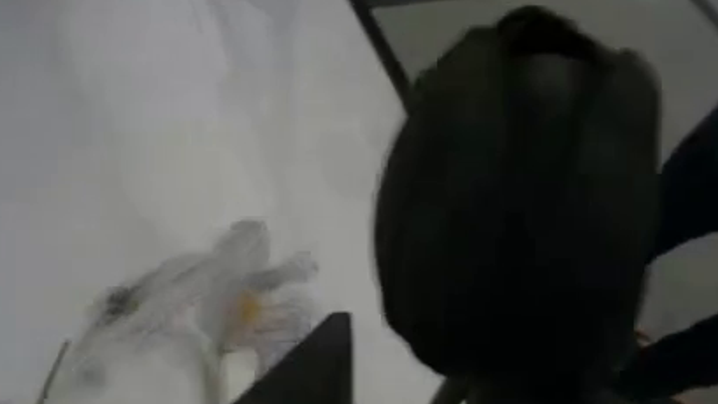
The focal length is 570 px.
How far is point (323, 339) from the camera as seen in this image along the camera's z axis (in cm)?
9.0

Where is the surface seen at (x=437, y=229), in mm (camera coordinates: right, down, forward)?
(11, 4, 78)

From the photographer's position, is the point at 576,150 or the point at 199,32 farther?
the point at 199,32

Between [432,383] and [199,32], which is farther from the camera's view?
[199,32]

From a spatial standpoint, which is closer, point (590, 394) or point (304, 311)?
point (590, 394)

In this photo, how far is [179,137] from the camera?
52.2 centimetres

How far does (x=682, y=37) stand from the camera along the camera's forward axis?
209.4 centimetres

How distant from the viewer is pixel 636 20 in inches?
83.06

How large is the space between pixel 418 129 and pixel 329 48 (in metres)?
0.549

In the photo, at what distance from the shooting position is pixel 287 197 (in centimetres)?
50.2

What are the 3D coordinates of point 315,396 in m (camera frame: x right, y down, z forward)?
(-0.005, 0.024, 0.069)

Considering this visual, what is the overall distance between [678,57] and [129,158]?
2080 mm

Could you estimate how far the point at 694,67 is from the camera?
201.5 centimetres

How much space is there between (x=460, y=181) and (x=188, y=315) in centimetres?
39.6

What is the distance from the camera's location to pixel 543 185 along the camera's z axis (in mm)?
71

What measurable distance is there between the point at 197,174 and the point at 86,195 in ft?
0.302

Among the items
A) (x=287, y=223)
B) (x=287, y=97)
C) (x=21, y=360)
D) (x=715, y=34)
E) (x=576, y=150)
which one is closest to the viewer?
(x=576, y=150)

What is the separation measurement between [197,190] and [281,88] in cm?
14.2

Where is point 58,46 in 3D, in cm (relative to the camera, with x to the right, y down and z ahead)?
(-29.2, -15.0, 55.9)

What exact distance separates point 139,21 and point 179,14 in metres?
0.041

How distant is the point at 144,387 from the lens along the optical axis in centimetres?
39.9

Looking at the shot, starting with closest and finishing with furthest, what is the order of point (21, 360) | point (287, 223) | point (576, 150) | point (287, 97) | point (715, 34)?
point (576, 150), point (21, 360), point (287, 223), point (287, 97), point (715, 34)

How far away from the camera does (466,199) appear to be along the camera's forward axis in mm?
75
